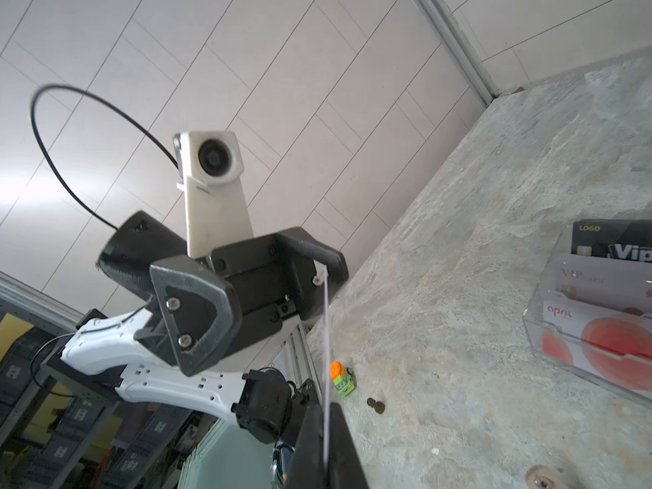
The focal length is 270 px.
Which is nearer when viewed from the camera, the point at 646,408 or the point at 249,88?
the point at 646,408

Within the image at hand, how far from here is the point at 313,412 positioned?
8.6cm

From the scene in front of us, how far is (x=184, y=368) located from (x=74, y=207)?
2.217ft

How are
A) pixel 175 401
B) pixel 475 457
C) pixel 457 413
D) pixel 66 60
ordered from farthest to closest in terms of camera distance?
pixel 66 60, pixel 175 401, pixel 457 413, pixel 475 457

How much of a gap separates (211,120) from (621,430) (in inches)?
29.98

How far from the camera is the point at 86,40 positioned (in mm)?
561

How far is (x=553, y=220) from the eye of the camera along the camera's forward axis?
374mm

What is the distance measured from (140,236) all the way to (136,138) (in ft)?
1.611

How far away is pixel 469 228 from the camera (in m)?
0.485

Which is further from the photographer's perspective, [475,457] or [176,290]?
[475,457]

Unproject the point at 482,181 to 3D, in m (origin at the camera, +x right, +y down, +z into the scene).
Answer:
(0.298, -0.109, 0.534)

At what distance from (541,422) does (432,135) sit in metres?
0.633

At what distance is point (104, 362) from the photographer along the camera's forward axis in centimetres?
33.0

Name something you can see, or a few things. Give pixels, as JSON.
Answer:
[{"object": "clear box", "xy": [619, 381]}]

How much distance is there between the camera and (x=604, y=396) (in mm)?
237

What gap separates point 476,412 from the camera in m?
0.305

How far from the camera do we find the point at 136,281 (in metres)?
0.237

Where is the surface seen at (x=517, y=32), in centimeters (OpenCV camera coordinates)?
(36.1, -37.2, 54.7)
